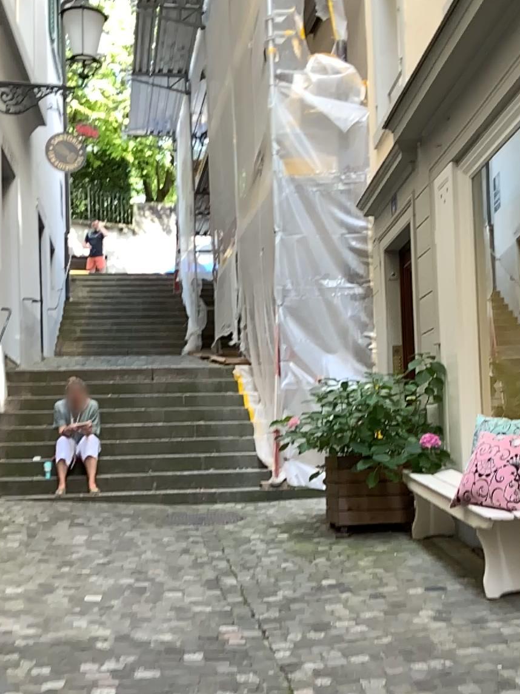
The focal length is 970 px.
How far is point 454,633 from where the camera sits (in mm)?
4131

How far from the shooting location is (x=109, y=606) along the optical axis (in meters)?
4.81

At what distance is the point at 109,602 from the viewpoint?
4.90 metres

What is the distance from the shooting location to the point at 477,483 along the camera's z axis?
4.71 meters

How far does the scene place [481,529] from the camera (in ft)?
15.5

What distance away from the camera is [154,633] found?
434cm

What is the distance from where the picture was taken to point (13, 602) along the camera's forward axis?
491cm

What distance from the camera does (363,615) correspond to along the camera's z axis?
14.8 ft
